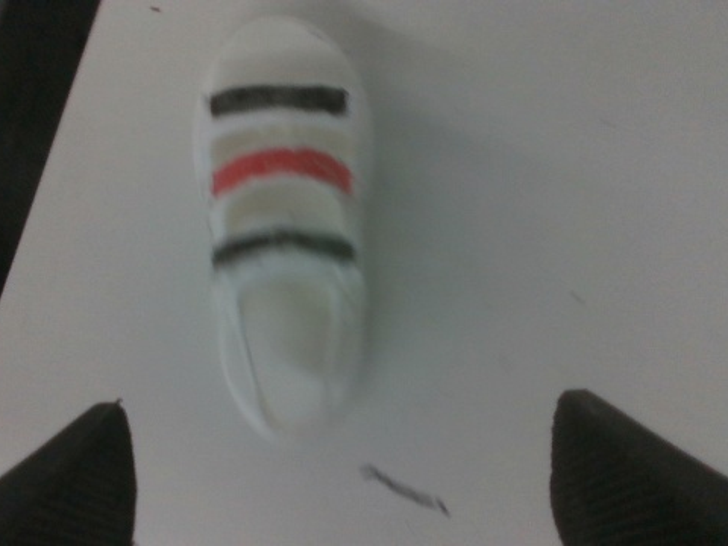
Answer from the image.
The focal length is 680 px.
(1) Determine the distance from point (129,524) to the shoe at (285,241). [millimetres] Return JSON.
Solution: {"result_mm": 92}
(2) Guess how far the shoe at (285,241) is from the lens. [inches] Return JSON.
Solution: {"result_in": 7.4}
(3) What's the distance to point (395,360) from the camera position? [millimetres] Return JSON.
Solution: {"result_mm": 233}
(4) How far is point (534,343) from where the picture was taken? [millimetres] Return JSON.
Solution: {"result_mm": 236}
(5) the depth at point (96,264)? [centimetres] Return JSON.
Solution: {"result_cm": 22.3}
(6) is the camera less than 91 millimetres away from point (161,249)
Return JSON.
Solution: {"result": false}
